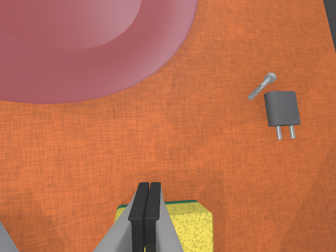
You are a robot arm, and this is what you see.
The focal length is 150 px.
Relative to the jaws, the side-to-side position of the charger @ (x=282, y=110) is 13.9 centimetres to the right.
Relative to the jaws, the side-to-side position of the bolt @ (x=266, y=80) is 12.8 centimetres to the right.
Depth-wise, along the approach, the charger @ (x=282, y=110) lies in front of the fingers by 6.6 centimetres.
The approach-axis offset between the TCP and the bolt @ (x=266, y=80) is 7.9 centimetres.
